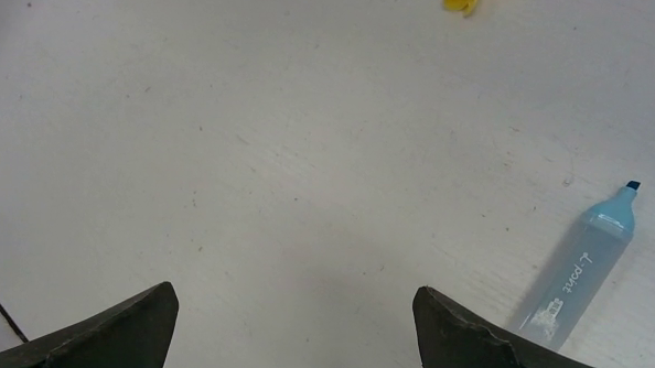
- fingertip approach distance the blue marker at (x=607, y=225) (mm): 55
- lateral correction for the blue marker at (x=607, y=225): right
